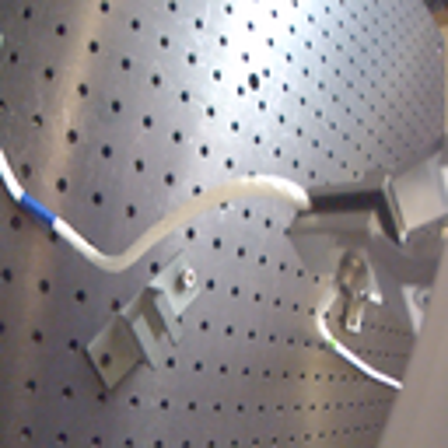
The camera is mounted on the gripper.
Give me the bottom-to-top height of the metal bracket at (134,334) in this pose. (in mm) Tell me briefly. The metal bracket at (134,334) stands 29 millimetres high.
